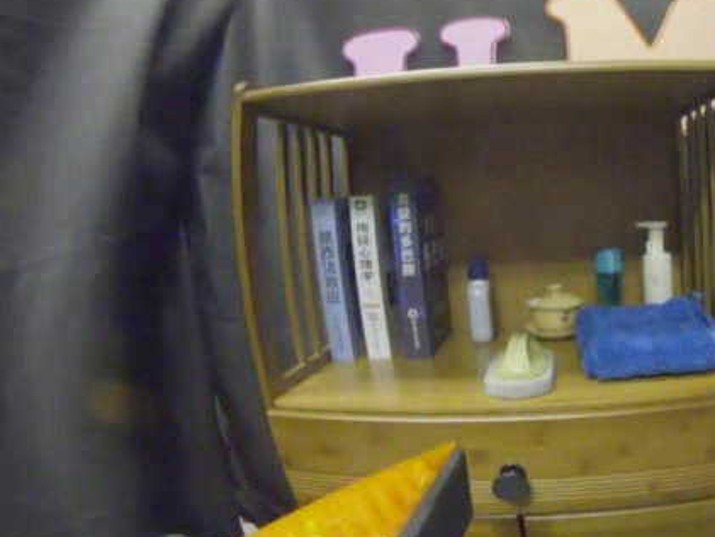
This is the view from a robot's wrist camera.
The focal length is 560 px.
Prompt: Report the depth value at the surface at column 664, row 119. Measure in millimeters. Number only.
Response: 771

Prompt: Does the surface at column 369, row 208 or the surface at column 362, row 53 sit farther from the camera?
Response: surface at column 362, row 53

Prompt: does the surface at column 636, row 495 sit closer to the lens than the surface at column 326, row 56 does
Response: yes

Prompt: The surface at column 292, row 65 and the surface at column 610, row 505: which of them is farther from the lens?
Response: surface at column 292, row 65

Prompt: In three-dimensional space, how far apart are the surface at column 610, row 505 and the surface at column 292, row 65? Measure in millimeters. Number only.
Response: 1046

